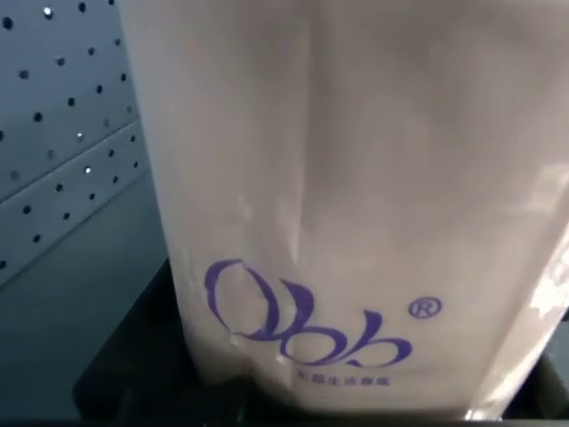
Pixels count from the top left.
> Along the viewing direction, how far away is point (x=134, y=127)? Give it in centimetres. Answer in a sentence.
Point (x=134, y=127) appears at a camera distance of 31 cm.
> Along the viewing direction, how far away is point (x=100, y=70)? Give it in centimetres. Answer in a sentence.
Point (x=100, y=70) appears at a camera distance of 27 cm.
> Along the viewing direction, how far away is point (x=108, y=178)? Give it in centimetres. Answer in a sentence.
Point (x=108, y=178) appears at a camera distance of 29 cm.
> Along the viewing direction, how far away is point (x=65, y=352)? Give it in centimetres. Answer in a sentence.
Point (x=65, y=352) appears at a camera distance of 22 cm.
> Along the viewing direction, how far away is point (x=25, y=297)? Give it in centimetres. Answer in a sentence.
Point (x=25, y=297) appears at a camera distance of 24 cm.
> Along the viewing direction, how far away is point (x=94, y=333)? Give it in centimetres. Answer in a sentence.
Point (x=94, y=333) appears at a camera distance of 23 cm.
